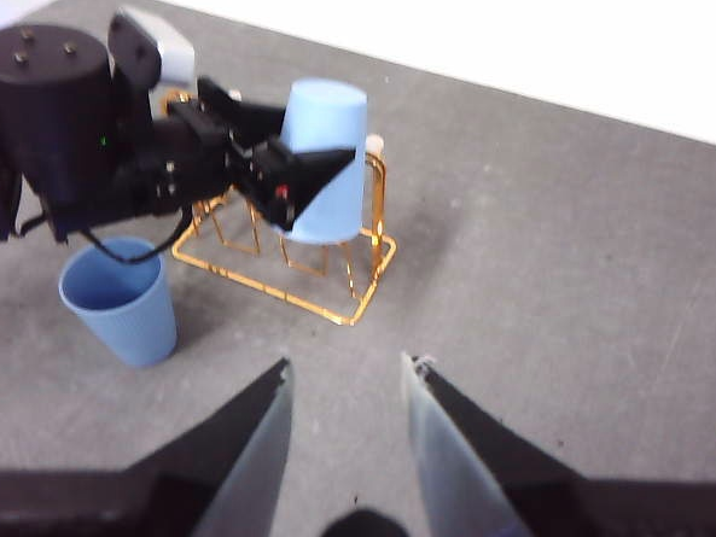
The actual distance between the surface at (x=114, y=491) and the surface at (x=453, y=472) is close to 6 cm.
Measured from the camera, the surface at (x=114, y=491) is 6 cm away.
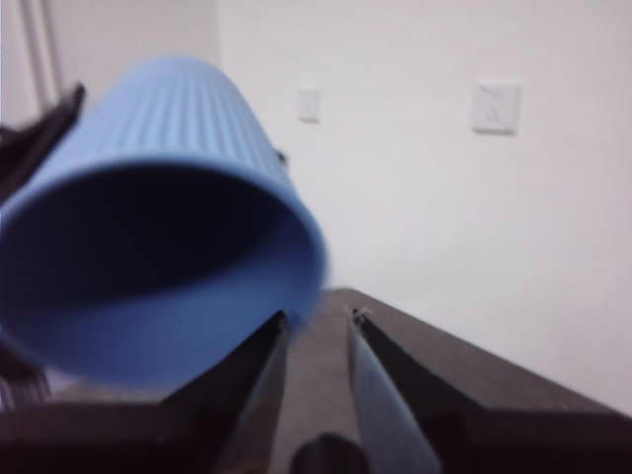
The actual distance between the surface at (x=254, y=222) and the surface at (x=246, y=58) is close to 119 cm.
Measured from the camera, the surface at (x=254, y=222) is 19 cm away.
